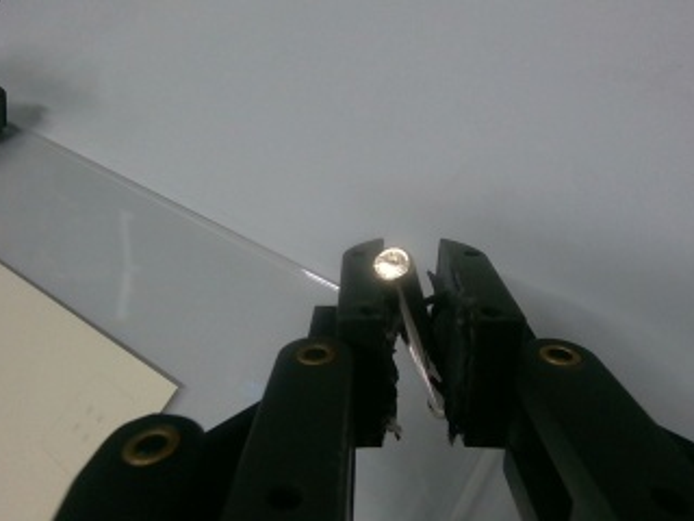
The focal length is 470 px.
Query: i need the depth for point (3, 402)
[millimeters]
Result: Its depth is about 174 mm.
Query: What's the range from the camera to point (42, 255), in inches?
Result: 8.5 in from the camera.
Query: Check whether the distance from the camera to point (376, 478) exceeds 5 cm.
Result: yep
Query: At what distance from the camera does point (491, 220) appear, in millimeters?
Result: I'd say 151 mm.
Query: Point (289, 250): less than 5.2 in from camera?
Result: nope
